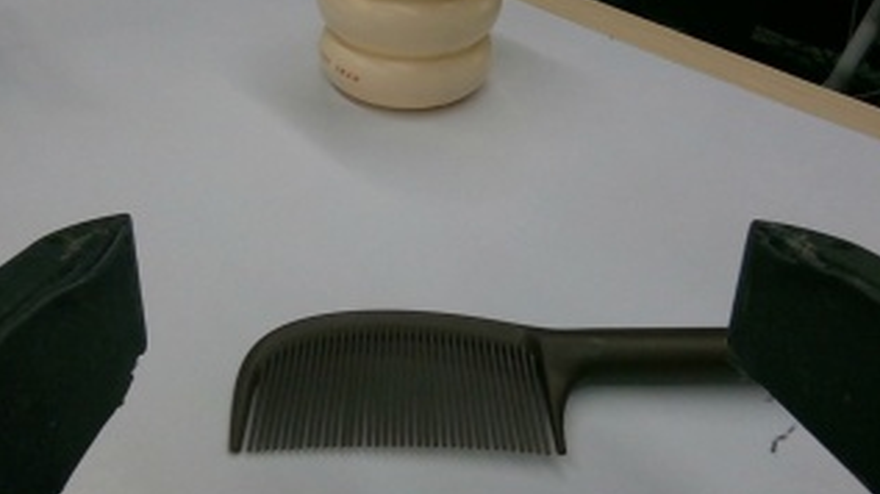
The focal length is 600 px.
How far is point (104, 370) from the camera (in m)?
0.074
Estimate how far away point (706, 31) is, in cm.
167.7
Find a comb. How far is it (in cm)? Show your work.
Location: (359, 378)
Opposite edges: (485, 447), (486, 320)
Apparent span = √((486 − 485)² + (447 − 320)²) = 127 px
Actual span ≈ 4.4 cm
Depth = focal length × actual span ÷ apparent span = 600 × 4.4 ÷ 127 = 20.8 cm
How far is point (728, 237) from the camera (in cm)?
26.8
